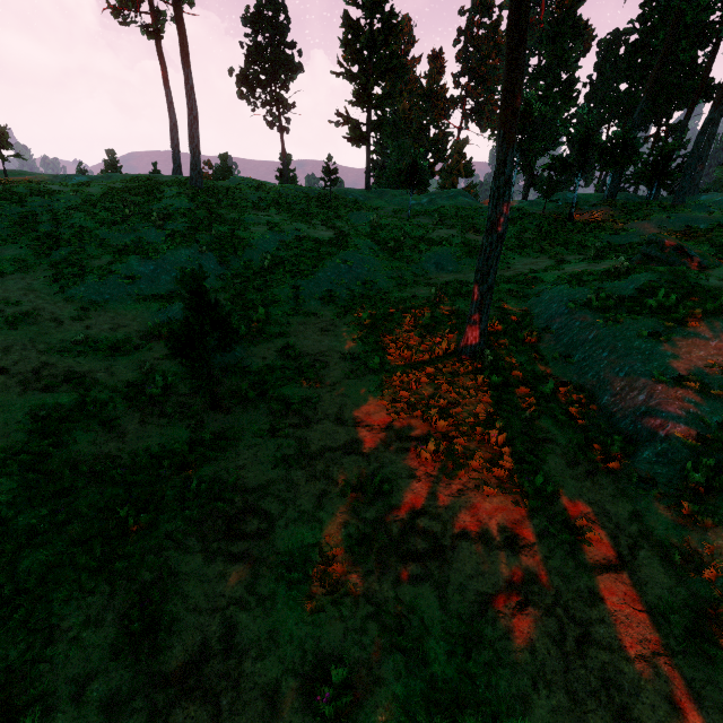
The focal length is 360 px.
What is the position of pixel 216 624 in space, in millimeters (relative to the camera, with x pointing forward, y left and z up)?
(5102, 2049, -3707)

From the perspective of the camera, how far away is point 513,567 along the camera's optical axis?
6.03 meters

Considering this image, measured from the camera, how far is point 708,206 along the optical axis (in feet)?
85.0

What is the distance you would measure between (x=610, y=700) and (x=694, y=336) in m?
8.48

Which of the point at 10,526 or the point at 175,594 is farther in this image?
the point at 10,526

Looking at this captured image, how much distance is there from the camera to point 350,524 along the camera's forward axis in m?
6.63

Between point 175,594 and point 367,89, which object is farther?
point 367,89

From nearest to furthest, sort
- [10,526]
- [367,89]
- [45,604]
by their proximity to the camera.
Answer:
1. [45,604]
2. [10,526]
3. [367,89]

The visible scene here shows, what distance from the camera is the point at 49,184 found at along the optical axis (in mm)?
27406

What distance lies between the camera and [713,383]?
8.11 metres

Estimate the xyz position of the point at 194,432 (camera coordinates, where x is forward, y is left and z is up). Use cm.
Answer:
(862, 398, -168)

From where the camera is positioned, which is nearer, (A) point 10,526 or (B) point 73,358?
(A) point 10,526

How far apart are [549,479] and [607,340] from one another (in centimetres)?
505

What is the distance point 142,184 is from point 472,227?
84.2 feet

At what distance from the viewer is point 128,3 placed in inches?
1089

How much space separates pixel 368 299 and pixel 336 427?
8698mm

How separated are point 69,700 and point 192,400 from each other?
253 inches

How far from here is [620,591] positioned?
564 centimetres

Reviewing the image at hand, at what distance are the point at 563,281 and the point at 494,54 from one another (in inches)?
2062

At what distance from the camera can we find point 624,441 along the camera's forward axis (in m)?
8.18

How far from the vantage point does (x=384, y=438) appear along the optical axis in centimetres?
880

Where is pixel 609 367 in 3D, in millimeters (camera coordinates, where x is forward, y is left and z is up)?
(9664, -6629, -166)

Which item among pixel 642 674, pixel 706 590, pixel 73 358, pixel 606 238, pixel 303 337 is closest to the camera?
pixel 642 674
